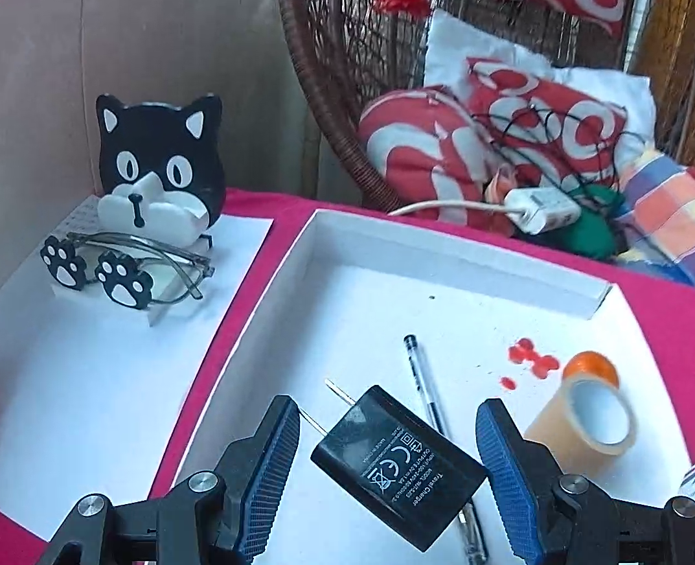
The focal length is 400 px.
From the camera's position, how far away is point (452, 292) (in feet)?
0.98

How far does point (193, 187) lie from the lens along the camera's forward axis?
0.909 feet

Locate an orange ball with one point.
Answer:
(589,368)

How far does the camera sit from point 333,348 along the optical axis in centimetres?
24.3

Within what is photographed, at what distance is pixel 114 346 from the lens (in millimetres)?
220

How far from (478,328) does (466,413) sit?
77 millimetres

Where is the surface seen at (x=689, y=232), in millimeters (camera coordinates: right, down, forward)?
(533, -92, 454)

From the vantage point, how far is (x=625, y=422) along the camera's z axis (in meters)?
0.16

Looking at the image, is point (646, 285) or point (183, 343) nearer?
point (183, 343)

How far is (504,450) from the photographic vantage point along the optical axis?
84mm

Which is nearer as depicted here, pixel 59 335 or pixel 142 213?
pixel 59 335

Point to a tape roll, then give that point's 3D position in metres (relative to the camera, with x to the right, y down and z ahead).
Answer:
(586, 426), at (0.118, 0.071, 0.163)

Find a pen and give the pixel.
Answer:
[437,420]

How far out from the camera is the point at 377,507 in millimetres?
93

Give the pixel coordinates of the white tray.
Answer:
[456,251]

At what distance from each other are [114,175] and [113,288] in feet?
0.37

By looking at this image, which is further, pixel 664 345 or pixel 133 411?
pixel 664 345

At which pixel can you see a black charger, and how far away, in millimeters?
(398,468), 96 millimeters

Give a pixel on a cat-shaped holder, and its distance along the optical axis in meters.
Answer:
(159, 173), 0.273 meters

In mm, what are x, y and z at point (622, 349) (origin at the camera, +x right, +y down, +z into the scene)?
(205, 47, 245)

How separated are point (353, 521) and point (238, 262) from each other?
206 millimetres

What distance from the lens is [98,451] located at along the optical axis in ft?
0.55

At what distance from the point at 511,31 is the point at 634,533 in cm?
103.4
